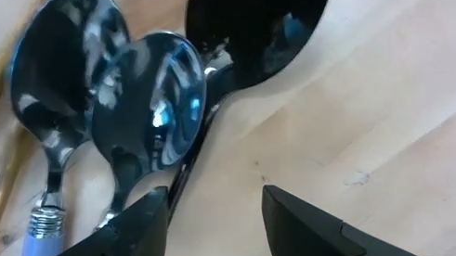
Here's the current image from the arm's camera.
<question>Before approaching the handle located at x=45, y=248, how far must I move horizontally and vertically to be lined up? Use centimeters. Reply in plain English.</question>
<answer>6.1 centimetres left and 1.4 centimetres down to line up with the handle located at x=45, y=248.</answer>
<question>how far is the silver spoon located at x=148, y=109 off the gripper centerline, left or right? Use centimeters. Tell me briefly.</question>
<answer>For the silver spoon located at x=148, y=109: 2.3 centimetres left.</answer>
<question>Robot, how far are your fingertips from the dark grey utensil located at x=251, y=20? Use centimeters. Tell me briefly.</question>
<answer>Close to 6.1 centimetres.</answer>
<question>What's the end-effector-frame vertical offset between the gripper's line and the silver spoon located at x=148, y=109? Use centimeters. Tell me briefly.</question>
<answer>About 3.5 centimetres up.</answer>
